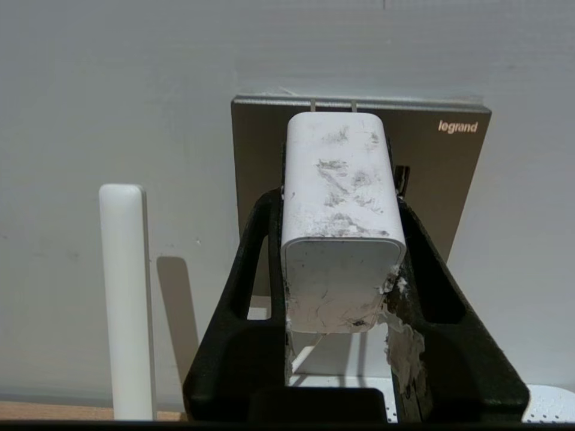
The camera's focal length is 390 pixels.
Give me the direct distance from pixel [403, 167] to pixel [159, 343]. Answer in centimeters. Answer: 16cm.
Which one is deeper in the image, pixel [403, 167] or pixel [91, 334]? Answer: Pixel [91, 334].
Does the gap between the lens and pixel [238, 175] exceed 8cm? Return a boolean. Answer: True
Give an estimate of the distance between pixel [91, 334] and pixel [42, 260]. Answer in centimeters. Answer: 5cm.
